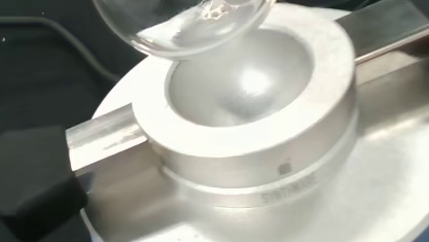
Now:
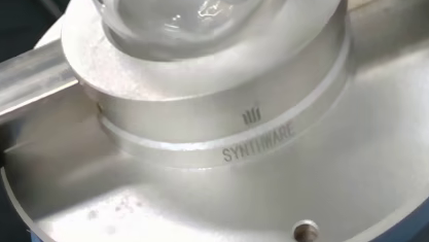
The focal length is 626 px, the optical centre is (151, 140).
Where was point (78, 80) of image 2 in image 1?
[147, 139]
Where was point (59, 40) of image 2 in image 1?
[129, 105]
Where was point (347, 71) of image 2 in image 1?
[357, 133]
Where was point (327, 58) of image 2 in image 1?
[342, 123]
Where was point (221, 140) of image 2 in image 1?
[260, 187]
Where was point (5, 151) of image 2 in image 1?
[87, 193]
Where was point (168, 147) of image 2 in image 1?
[218, 191]
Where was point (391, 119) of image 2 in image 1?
[392, 171]
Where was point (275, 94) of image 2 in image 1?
[302, 152]
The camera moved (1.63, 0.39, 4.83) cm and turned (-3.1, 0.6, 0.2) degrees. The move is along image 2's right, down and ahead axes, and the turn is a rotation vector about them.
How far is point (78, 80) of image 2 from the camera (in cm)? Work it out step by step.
Same point in image 1: (147, 139)
Lens distortion: small
With the camera's turn undone = (147, 139) rotated by (3.1, -0.6, -0.2) degrees = (140, 105)
Parallax in x = 140 − 78 = 62 px
Pixels from centre = 140 − 151 = -11 px
Depth = (focal length × move right − pixels from centre × move ahead) ÷ parallax = (626 × 1.63 − (-11) × 4.83) ÷ 62 = (1020.38 − (-53.13)) ÷ 62 = 1073.51 ÷ 62 = 17.3 cm
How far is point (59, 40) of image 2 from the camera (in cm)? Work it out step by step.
Same point in image 1: (129, 105)
Lens distortion: small
With the camera's turn undone = (129, 105) rotated by (3.1, -0.6, -0.2) degrees = (122, 71)
Parallax in x = 122 − 59 = 63 px
Pixels from centre = 122 − 151 = -29 px
Depth = (focal length × move right − pixels from centre × move ahead) ÷ parallax = (626 × 1.63 − (-29) × 4.83) ÷ 63 = (1020.38 − (-140.07)) ÷ 63 = 1160.45 ÷ 63 = 18.4 cm
